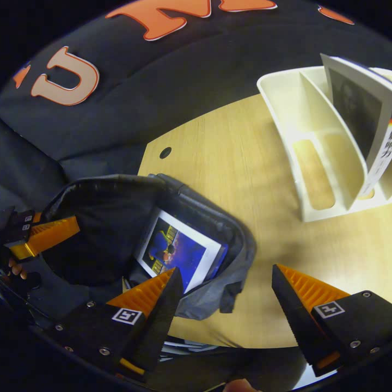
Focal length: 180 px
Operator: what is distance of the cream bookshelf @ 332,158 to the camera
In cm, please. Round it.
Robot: 25 centimeters
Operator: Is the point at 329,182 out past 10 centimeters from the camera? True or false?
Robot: true
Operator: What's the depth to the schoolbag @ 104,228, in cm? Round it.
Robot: 27 centimeters
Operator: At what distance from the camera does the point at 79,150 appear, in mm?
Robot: 726 millimeters
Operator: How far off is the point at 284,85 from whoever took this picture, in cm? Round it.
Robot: 22 centimeters
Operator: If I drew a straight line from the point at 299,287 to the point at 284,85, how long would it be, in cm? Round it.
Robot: 33 centimeters
